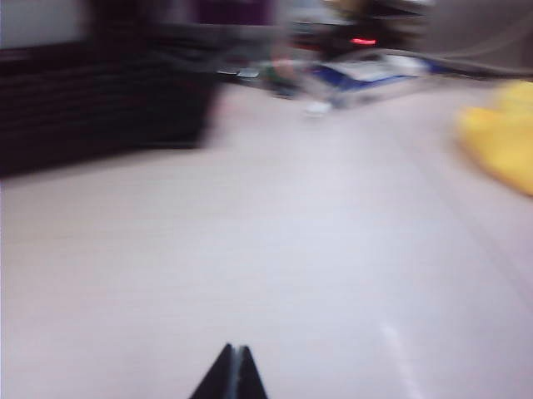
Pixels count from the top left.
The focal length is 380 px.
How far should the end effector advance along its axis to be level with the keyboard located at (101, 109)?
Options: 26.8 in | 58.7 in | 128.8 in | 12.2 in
12.2 in

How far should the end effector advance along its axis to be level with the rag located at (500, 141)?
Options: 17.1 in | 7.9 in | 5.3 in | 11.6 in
11.6 in

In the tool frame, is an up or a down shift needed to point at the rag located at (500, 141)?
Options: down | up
down

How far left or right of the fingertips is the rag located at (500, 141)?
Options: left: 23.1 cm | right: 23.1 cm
right: 23.1 cm

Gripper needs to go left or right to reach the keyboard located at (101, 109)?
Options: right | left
left

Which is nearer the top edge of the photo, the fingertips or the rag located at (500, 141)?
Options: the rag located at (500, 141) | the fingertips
the rag located at (500, 141)

